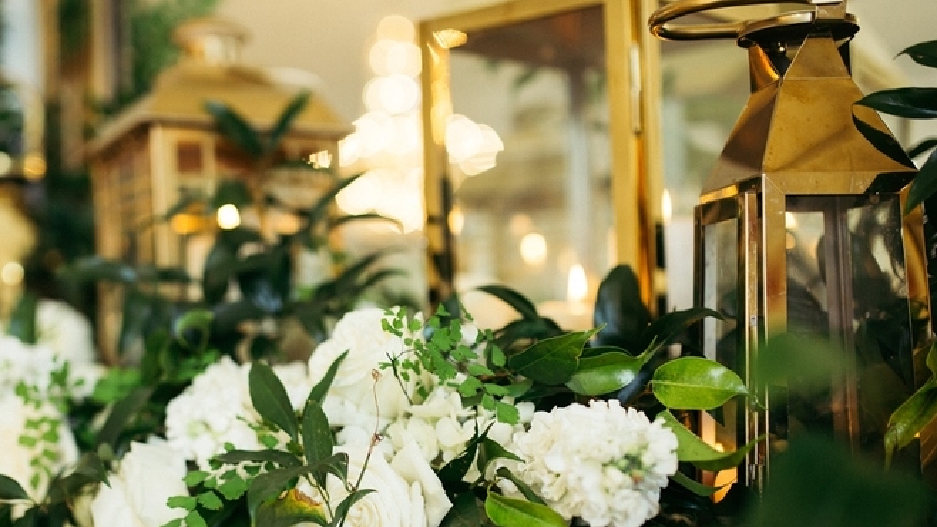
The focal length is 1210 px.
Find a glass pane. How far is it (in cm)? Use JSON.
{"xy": [536, 160], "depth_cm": 91.0}
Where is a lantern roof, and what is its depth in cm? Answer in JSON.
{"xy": [222, 86], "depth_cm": 105.4}
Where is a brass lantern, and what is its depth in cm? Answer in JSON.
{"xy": [808, 228], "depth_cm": 57.9}
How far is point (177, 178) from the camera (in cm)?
103.1
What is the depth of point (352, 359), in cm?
63.9
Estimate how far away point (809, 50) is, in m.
0.59
